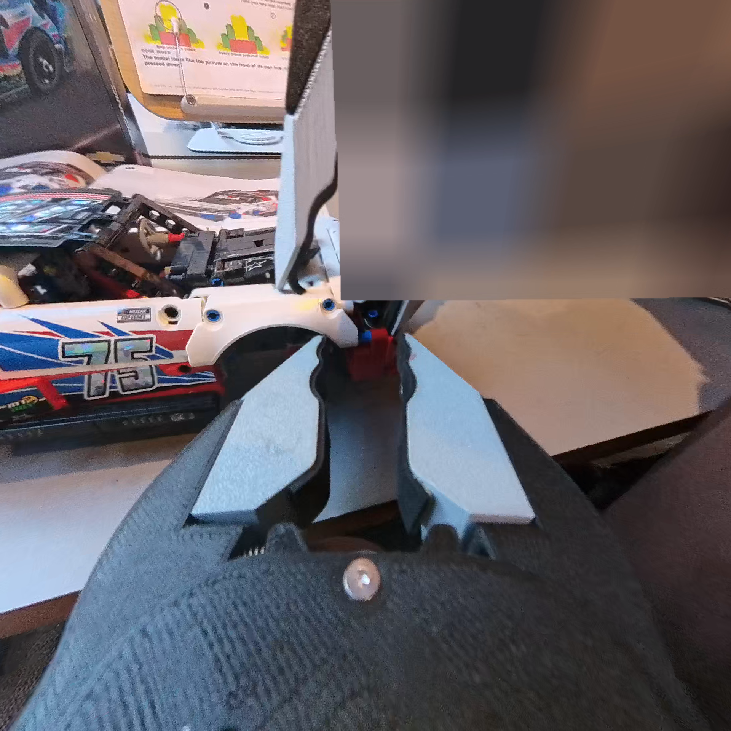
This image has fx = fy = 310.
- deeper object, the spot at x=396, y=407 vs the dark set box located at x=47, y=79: the dark set box located at x=47, y=79
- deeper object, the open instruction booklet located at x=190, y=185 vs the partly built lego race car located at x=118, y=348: the open instruction booklet
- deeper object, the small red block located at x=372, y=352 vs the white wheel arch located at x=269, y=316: the small red block
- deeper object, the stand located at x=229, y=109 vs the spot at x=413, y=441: the stand located at x=229, y=109
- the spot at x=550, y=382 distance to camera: 20.8 cm
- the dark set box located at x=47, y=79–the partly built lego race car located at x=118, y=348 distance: 44.9 cm
